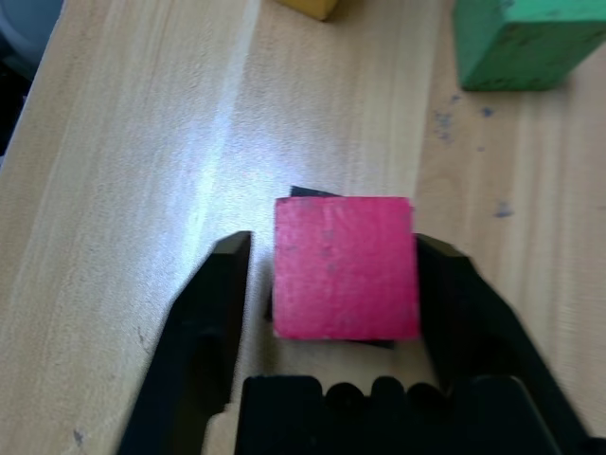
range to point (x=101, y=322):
14.4 centimetres.
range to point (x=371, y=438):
5.5 centimetres.
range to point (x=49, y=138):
16.6 centimetres.
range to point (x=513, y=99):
16.3 centimetres.
